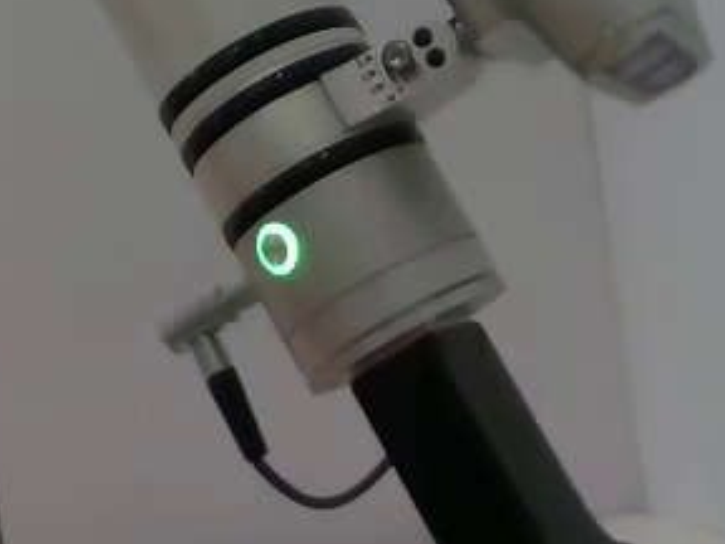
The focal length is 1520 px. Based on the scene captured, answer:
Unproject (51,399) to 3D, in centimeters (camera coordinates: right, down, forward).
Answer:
(-18.5, 7.6, 91.7)

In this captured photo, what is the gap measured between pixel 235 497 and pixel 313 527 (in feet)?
0.170

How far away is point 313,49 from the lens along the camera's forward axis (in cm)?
42.0

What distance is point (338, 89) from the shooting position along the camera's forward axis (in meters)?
0.418

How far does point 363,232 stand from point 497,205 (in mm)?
543

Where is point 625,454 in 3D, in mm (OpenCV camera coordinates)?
(167, 116, 968)

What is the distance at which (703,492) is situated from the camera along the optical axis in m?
0.911

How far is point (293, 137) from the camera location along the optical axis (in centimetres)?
41.4

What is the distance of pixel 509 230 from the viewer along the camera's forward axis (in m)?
0.947

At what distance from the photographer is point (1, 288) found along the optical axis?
35.73 inches

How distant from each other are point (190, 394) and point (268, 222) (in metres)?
0.524

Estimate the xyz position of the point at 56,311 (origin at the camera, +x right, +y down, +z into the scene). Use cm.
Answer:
(-18.2, 2.3, 91.3)

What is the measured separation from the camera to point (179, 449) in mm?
929

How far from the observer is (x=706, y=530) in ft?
2.989

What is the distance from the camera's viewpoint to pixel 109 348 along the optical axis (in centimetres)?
91.9

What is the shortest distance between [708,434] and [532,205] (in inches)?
6.93

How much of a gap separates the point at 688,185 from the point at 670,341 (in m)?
0.103

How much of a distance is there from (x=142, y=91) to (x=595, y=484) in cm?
37.3
